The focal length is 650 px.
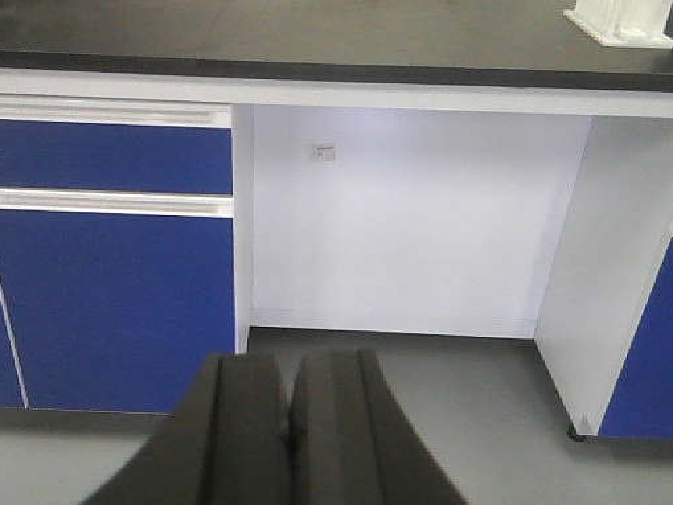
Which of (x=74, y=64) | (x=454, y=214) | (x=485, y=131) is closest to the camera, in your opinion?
(x=74, y=64)

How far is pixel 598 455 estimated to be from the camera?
127.1 centimetres

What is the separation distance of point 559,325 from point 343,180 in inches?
20.68

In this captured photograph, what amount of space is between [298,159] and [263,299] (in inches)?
13.96

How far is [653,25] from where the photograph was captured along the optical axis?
3.278 feet

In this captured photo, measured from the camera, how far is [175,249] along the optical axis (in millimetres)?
1022

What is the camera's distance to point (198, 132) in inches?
36.54

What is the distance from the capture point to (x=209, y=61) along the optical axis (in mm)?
864

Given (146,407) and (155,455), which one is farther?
(146,407)

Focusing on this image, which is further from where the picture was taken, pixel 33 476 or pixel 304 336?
pixel 304 336

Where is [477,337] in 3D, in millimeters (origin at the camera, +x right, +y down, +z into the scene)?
(324, 196, 1543)

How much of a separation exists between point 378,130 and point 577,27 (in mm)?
381

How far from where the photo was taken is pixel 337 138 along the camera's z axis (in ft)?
4.229

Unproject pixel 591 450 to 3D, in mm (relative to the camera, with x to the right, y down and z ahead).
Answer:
(473, 368, 1279)

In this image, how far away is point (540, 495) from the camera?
118.4 centimetres

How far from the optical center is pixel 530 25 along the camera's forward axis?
1.108 metres

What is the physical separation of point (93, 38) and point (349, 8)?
466 mm

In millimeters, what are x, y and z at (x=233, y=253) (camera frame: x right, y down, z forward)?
(-163, 1, 1030)

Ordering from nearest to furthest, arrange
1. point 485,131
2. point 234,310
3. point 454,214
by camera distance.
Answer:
point 234,310
point 485,131
point 454,214

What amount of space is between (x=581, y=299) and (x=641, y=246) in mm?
220

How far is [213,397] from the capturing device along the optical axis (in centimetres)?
9.7

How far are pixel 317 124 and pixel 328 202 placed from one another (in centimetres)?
17.2

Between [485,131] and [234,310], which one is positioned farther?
[485,131]
